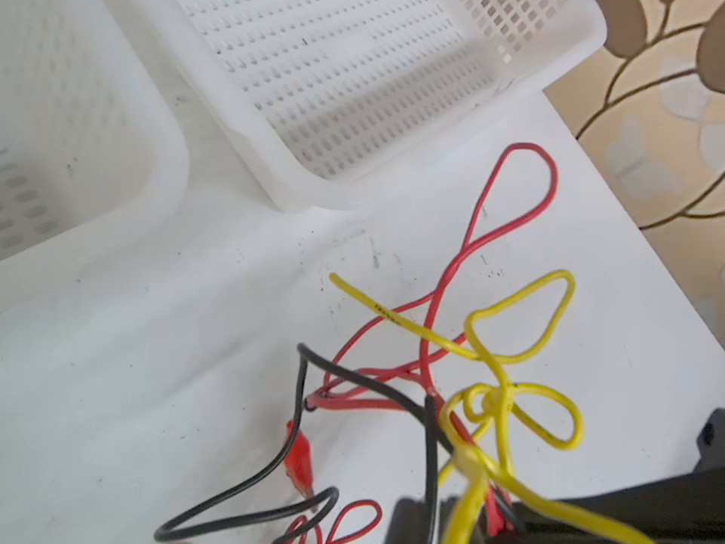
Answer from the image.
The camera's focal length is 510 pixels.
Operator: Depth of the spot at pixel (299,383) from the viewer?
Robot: roughly 32.4 cm
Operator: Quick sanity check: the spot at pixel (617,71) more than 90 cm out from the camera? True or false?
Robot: false
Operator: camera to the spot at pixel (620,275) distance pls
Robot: roughly 46.5 cm
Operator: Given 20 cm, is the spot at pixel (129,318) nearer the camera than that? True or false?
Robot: false
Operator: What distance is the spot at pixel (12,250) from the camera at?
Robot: roughly 28.9 cm
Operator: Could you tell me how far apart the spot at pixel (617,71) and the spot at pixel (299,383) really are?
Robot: roughly 45.5 cm
